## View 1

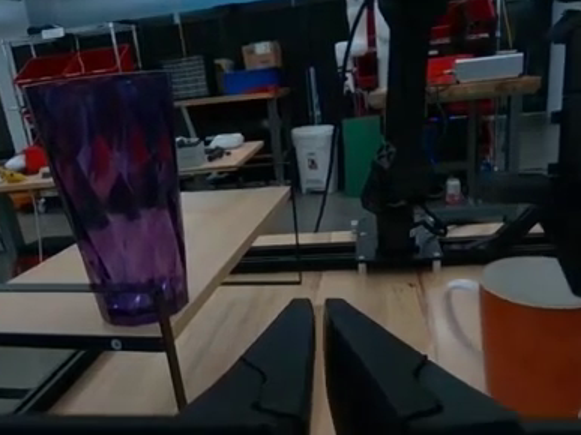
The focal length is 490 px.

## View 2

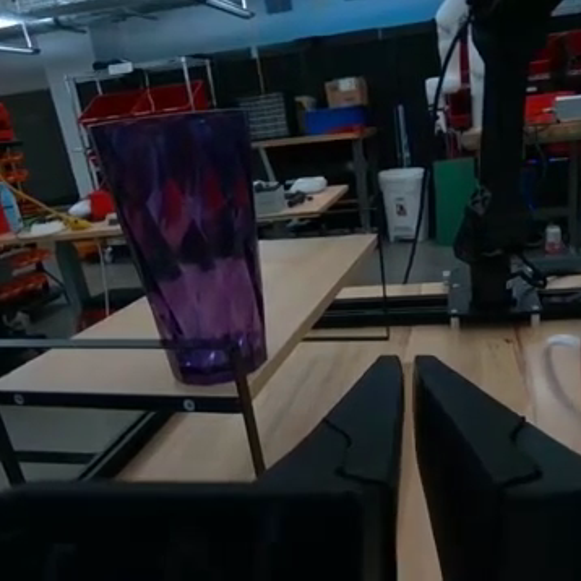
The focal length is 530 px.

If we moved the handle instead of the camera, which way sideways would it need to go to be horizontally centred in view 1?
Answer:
left
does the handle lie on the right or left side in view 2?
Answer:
right
